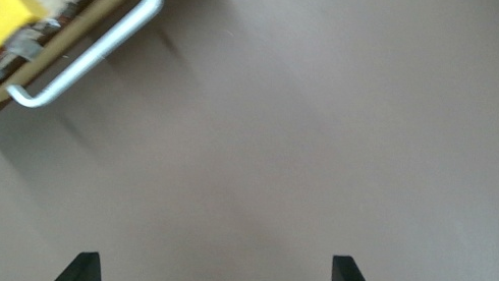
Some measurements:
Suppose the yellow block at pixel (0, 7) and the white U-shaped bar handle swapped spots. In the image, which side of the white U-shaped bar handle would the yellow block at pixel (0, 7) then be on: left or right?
Right
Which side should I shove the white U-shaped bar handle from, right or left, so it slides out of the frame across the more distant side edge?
Left
